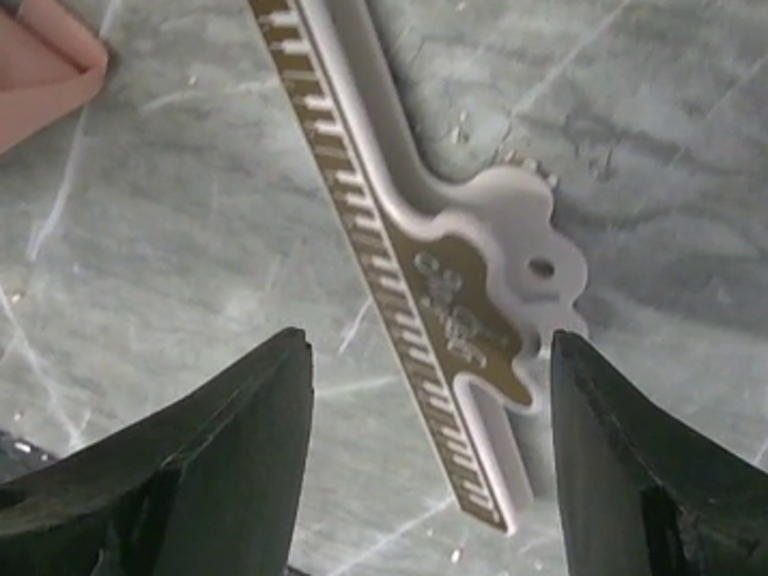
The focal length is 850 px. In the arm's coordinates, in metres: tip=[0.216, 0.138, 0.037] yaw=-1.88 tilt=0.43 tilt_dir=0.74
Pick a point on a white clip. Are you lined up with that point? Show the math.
White clip: pixel (401, 248)
Where the gripper would land: (452, 308)
Error right in the picture ≈ -0.012 m
Error up in the picture ≈ 0.008 m
Picture right, in the arm's axes = (cos(yaw), sin(yaw)) = (cos(-1.88), sin(-1.88)) = (-0.304, -0.953)
Picture up, in the arm's axes = (-sin(yaw), cos(yaw)) = (0.953, -0.304)
Move = error right × picture right + error up × picture up = -0.012 × (-0.304, -0.953) + 0.008 × (0.953, -0.304) = (0.011, 0.009) m
Goal = tip + move = (0.216, 0.138) + (0.011, 0.009) = (0.227, 0.147) m
Length of the move = √(0.011² + 0.009²) = 0.014 m
Lined up (within 0.02 m)? 0.014 < 0.02, so yes
